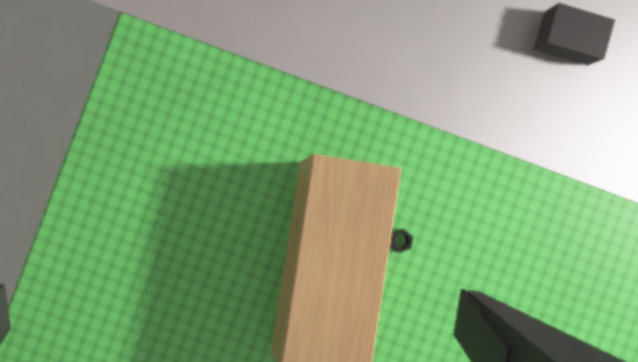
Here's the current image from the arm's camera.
deeper object, point x=401, y=28 vs the block near x=335, y=267 = Point x=401, y=28
camera-to-point x=335, y=345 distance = 32.1 centimetres
the nut near x=407, y=241 depth estimate = 37.2 centimetres
lens-to-point x=577, y=24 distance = 39.1 centimetres
z offset point x=603, y=270 from point x=128, y=142 = 5.8 centimetres
distance from camera to point x=164, y=353 = 33.9 centimetres
true distance the block near x=335, y=267 to the nut near x=407, y=241 = 6.6 centimetres
